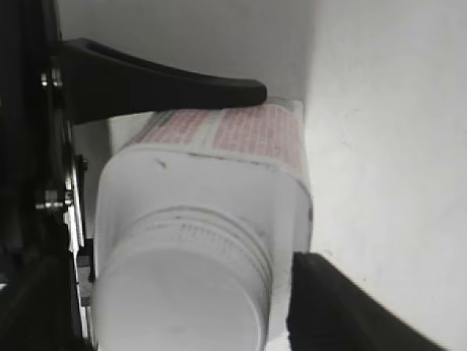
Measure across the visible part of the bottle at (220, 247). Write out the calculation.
True size ≈ 5.7 cm
Edges: (95, 247), (308, 247)
Size in the image = 308 − 95 = 213 px
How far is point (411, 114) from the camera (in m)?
0.196
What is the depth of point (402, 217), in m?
0.214
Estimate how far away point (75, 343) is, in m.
0.208
